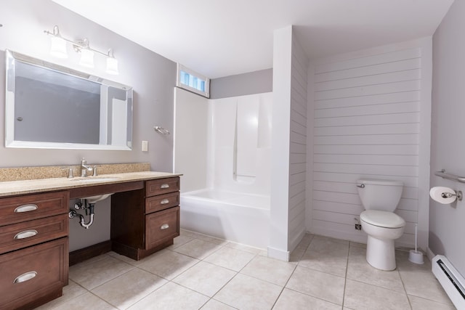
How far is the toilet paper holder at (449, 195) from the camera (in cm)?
163.0
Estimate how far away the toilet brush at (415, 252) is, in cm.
209.8
